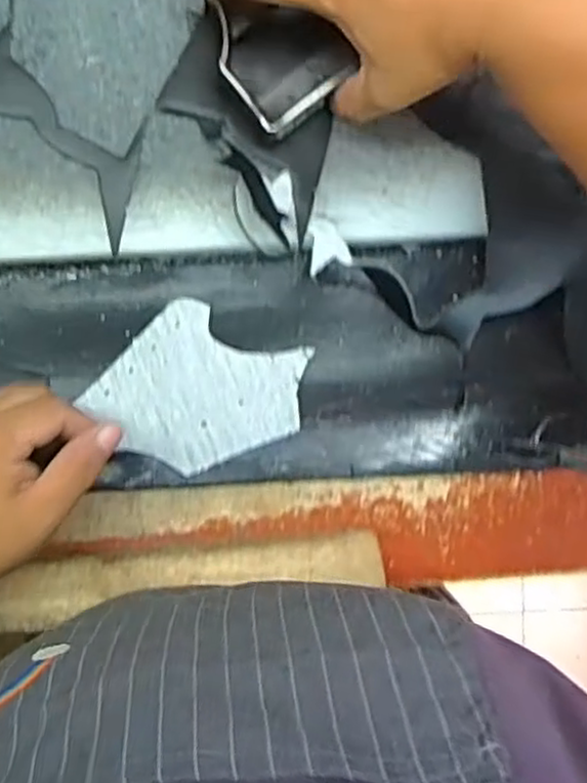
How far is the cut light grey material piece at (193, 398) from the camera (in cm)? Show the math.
Opposite edges: (116, 358), (295, 433)
True size: about 12.2 cm
Apparent size = sqrt((295 - 116)^2 + (433 - 358)^2) = 194 px
Focal length: about 740 px
Depth = focal length * true size / apparent size = 740 * 12.2 / 194 = 46.5 cm
